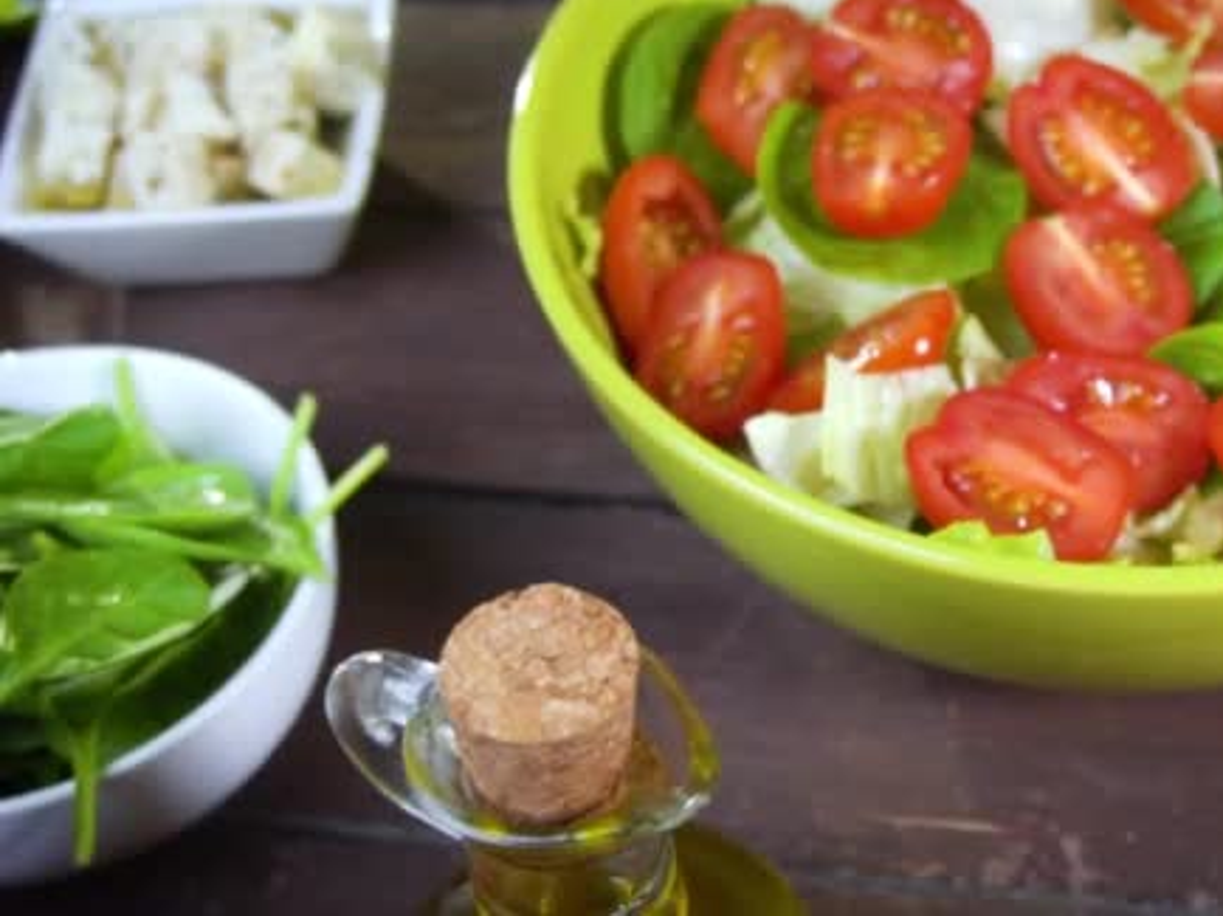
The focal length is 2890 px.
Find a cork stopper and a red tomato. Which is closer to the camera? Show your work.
Cork stopper: at (542, 703), depth ≈ 37.5 cm
Red tomato: at (1021, 472), depth ≈ 46.7 cm
Depths: 37.5 < 46.7
Answer: cork stopper
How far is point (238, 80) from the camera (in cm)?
59.2
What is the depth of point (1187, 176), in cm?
52.7
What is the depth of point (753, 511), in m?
0.46
